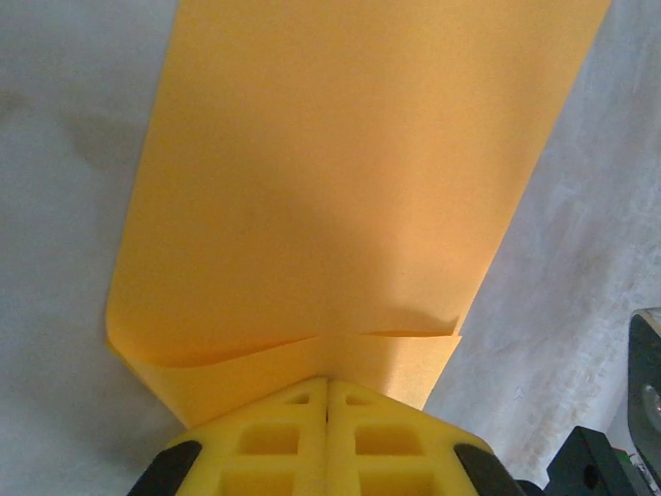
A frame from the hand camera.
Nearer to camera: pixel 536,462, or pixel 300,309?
pixel 300,309
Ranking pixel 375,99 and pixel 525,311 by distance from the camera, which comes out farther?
pixel 525,311
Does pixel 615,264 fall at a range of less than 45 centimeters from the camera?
yes
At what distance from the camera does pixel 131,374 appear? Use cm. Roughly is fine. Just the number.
6
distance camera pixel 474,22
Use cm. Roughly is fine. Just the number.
8
